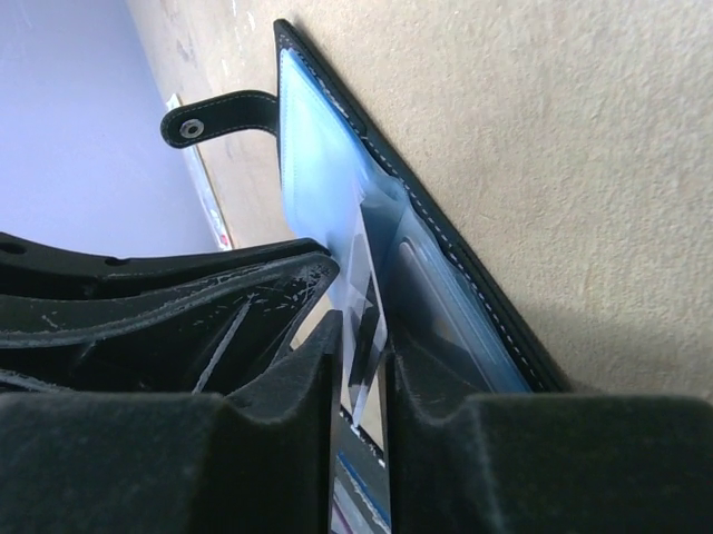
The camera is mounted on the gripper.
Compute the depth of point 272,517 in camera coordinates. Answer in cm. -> 5.8
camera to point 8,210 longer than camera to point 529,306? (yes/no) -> yes
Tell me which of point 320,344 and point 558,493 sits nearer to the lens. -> point 558,493
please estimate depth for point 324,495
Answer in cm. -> 9.2
